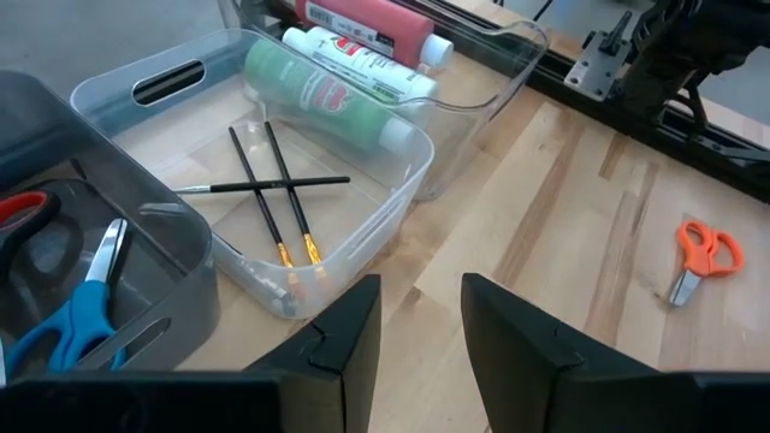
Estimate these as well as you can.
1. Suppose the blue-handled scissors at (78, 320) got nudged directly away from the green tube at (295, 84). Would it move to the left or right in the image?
Left.
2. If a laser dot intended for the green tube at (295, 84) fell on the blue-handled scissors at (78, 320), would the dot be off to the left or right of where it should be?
Left.
